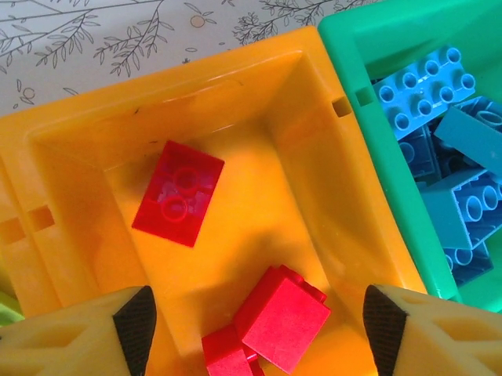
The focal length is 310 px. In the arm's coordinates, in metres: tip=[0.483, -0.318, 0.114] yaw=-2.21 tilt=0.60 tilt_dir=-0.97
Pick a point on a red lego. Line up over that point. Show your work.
Red lego: pixel (171, 211)
Where the gripper would land: (225, 263)
Error right in the image ~ -0.029 m
Error up in the image ~ 0.029 m
Image right, in the arm's axes = (cos(yaw), sin(yaw)) = (cos(-2.21), sin(-2.21)) = (-0.597, -0.803)
Image up, in the arm's axes = (-sin(yaw), cos(yaw)) = (0.803, -0.597)
Move = error right * image right + error up * image up = -0.029 * (-0.597, -0.803) + 0.029 * (0.803, -0.597) = (0.041, 0.006) m
New position = tip + move = (0.483, -0.318) + (0.041, 0.006) = (0.524, -0.312) m
Distance to move = sqrt(0.041**2 + 0.006**2) = 0.041 m
Already lined up (within 0.02 m)? 0.041 >= 0.02, so no
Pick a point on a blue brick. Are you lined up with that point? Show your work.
Blue brick: pixel (413, 95)
Where the gripper would land: (225, 263)
Error right in the image ~ 0.095 m
Error up in the image ~ 0.089 m
Image right, in the arm's axes = (cos(yaw), sin(yaw)) = (cos(-2.21), sin(-2.21)) = (-0.597, -0.803)
Image up, in the arm's axes = (-sin(yaw), cos(yaw)) = (0.803, -0.597)
Move = error right * image right + error up * image up = 0.095 * (-0.597, -0.803) + 0.089 * (0.803, -0.597) = (0.015, -0.129) m
New position = tip + move = (0.483, -0.318) + (0.015, -0.129) = (0.498, -0.447) m
Distance to move = sqrt(0.015**2 + (-0.129)**2) = 0.130 m
Lined up (within 0.02 m)? 0.130 >= 0.02, so no
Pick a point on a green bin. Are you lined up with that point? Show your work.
Green bin: pixel (372, 41)
Where the gripper would land: (225, 263)
Error right in the image ~ 0.056 m
Error up in the image ~ 0.102 m
Image right, in the arm's axes = (cos(yaw), sin(yaw)) = (cos(-2.21), sin(-2.21)) = (-0.597, -0.803)
Image up, in the arm's axes = (-sin(yaw), cos(yaw)) = (0.803, -0.597)
Move = error right * image right + error up * image up = 0.056 * (-0.597, -0.803) + 0.102 * (0.803, -0.597) = (0.048, -0.106) m
New position = tip + move = (0.483, -0.318) + (0.048, -0.106) = (0.531, -0.424) m
Distance to move = sqrt(0.048**2 + (-0.106)**2) = 0.116 m
Lined up (within 0.02 m)? 0.116 >= 0.02, so no
